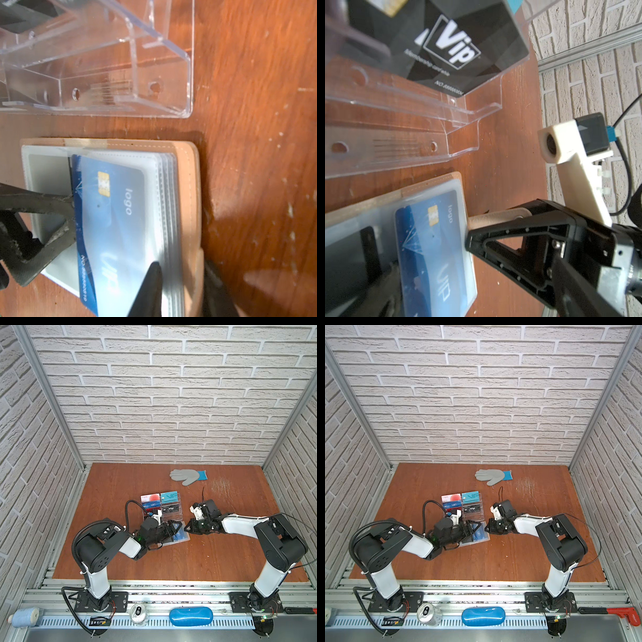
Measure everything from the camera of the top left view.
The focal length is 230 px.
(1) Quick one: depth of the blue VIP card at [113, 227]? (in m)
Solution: 0.114 metres
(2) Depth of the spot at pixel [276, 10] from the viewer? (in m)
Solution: 0.067 metres
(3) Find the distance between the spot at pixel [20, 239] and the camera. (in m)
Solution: 0.162 metres
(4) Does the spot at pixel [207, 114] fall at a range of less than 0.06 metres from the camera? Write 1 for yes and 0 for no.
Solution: 0
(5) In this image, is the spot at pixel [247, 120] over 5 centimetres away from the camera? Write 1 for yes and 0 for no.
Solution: 1
